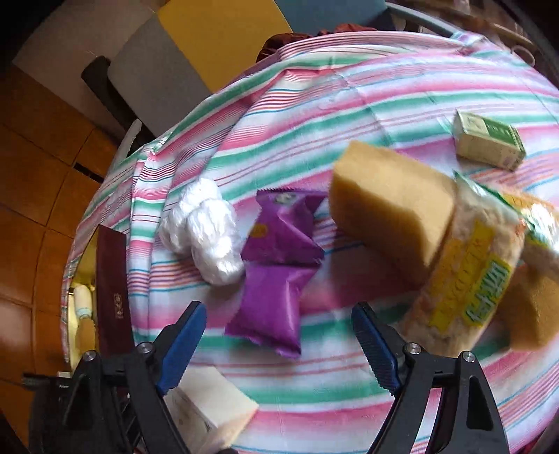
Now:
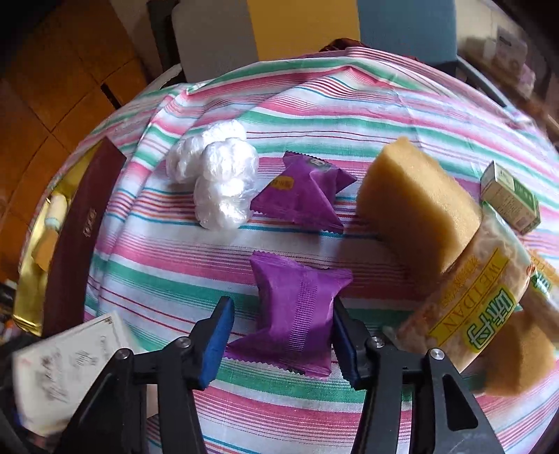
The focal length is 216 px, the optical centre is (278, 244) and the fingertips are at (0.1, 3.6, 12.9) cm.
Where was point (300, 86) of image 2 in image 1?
[249, 112]
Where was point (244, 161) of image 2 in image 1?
[223, 219]
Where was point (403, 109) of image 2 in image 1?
[353, 91]
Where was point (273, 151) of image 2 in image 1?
[247, 190]
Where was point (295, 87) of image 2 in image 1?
[245, 114]
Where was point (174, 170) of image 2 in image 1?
[170, 243]
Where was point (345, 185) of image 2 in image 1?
[318, 204]
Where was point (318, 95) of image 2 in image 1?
[269, 114]
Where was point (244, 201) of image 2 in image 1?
[236, 254]
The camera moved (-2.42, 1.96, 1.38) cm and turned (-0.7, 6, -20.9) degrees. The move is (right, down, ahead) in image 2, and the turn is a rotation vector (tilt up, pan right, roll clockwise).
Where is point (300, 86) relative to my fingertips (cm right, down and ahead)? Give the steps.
In image 1: (249, 112)
Lens distortion: too large to triangulate
Estimated depth ≈ 19.6 cm
Right of the camera ≈ 2.6 cm
Down from the camera ≈ -18.1 cm
From the fingertips = (right, down, depth) - fingertips = (2.6, -18.1, 19.6) - (0.1, 3.6, 12.9) = (2.5, -21.7, 6.7) cm
If I closed now, would that point be between the fingertips? no
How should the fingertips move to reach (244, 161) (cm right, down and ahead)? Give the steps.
In image 1: (223, 219)
Lens distortion: small
Corrected for the turn = (223, 219) rotated by (0.7, -6, 20.9) degrees = (212, 193)
Disparity in x = 212 - 244 = -32 px
Pixels from centre = 212 - 278 = -66 px
Depth = (focal length × move right - pixels from centre × move ahead) / disparity = (216 × (-2.42) - (-66) × 1.38) / (-32) = (-522.72 - (-91.08)) / (-32) = -431.64 / (-32) = 13.5 cm
Right of the camera ≈ -2.3 cm
Down from the camera ≈ -5.6 cm
From the fingertips = (right, down, depth) - fingertips = (-2.3, -5.6, 13.5) - (0.1, 3.6, 12.9) = (-2.4, -9.2, 0.6) cm
If I closed now, would that point be between the fingertips? no
